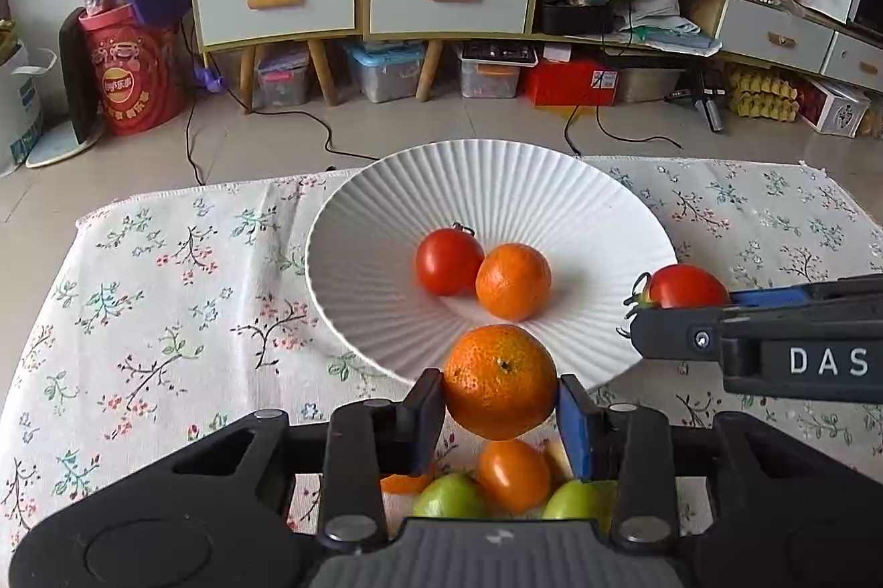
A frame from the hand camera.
If a torch held at the camera lights two identical objects, which ends up lit more weakly, the tomato seen at (448, 255) or the orange seen at (501, 382)?
A. the tomato
B. the orange
-> A.
To centre the floral cloth seen at (177, 319), which direction would be productive to pan, right or left?
A. right
B. left
-> B.
If the only one of the orange seen at (501, 382) and the tomato seen at (448, 255) left unmoved is the one nearest the lens, is the orange seen at (501, 382) left unmoved?
A. yes
B. no
-> A.
Which way must the camera pan, right or left, for the floral cloth seen at (177, 319) to leave the frame without ever passing the middle?
A. left
B. right
-> B.
